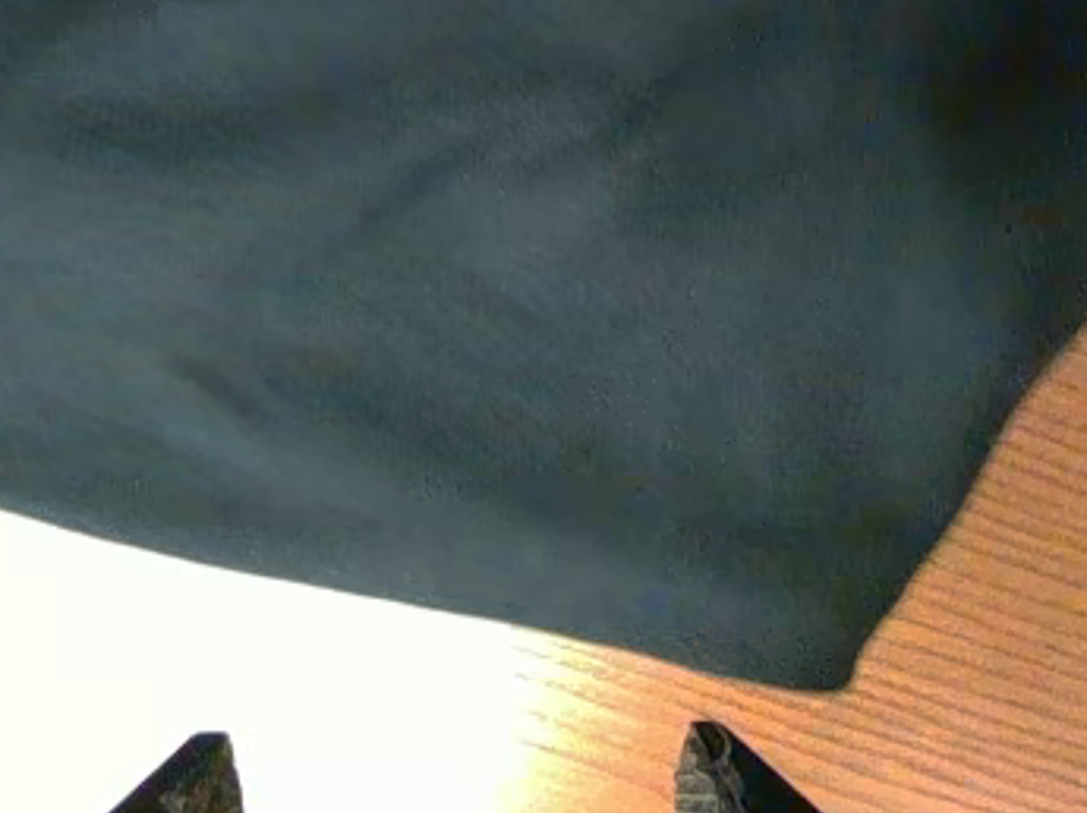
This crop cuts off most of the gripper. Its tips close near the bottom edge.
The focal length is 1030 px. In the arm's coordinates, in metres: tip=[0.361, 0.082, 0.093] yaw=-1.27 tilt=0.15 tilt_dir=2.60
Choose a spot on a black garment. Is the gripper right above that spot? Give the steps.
Black garment: at (471, 244)
Spot straight below the gripper: (518, 336)
Offset right in the image ≈ -0.009 m
Offset up in the image ≈ 0.016 m
Image right, in the arm's axes = (cos(yaw), sin(yaw)) = (cos(-1.27), sin(-1.27)) = (0.296, -0.955)
Image up, in the arm's axes = (-sin(yaw), cos(yaw)) = (0.955, 0.296)
Move = offset right × image right + offset up × image up = -0.009 × (0.296, -0.955) + 0.016 × (0.955, 0.296) = (0.013, 0.013) m
Target = tip + move = (0.361, 0.082) + (0.013, 0.013) = (0.374, 0.095) m
Length of the move = √(0.013² + 0.013²) = 0.018 m
Lined up (within 0.02 m)? 0.018 < 0.02, so yes
